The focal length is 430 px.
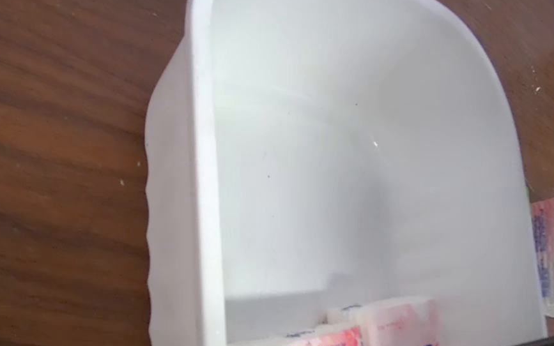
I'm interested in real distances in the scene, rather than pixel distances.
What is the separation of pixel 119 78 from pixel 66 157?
0.037 meters

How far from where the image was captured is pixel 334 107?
22.8cm

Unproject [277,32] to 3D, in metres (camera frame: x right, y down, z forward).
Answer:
(-0.001, -0.051, 0.185)

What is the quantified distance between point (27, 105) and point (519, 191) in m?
0.207

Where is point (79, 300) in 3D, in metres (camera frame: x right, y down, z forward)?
(-0.066, 0.040, 0.133)

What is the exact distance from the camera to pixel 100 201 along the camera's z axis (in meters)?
0.147

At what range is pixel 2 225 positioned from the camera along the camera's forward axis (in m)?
0.125

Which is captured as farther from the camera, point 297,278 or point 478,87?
point 478,87

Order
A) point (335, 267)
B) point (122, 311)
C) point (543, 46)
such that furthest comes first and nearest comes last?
point (543, 46), point (335, 267), point (122, 311)

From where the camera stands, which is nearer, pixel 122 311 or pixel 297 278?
pixel 122 311

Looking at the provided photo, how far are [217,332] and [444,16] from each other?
6.43 inches

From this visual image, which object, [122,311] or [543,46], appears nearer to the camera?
[122,311]

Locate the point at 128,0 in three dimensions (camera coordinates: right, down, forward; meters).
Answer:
(-0.059, -0.061, 0.176)

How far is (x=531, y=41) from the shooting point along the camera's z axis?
1.388 ft

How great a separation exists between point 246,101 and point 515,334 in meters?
0.156

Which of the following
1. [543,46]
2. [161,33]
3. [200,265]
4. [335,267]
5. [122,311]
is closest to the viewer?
[200,265]

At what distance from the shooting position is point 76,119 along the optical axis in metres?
0.150

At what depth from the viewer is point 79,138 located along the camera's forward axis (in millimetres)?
149

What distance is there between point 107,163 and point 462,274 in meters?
0.172

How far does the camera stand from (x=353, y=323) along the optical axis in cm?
17.5

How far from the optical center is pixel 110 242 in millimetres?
145

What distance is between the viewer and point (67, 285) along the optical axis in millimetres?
132

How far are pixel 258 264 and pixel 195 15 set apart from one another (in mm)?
98
